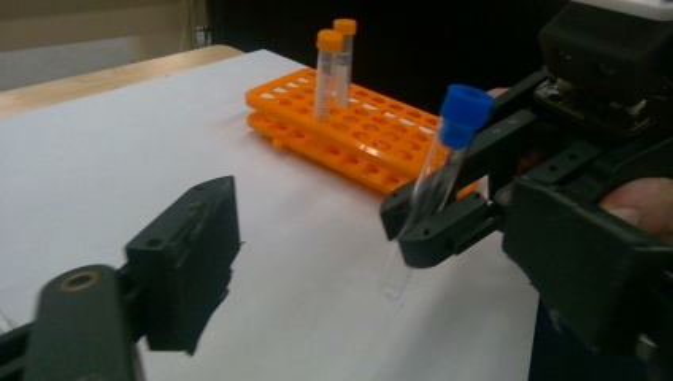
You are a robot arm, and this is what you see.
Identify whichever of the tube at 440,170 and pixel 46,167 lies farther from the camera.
pixel 46,167

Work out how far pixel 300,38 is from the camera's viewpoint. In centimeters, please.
130.1 cm

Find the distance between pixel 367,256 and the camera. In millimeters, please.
277 mm

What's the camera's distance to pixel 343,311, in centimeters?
23.5 cm

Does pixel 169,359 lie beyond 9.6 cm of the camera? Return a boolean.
true

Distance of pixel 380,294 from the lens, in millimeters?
250 mm

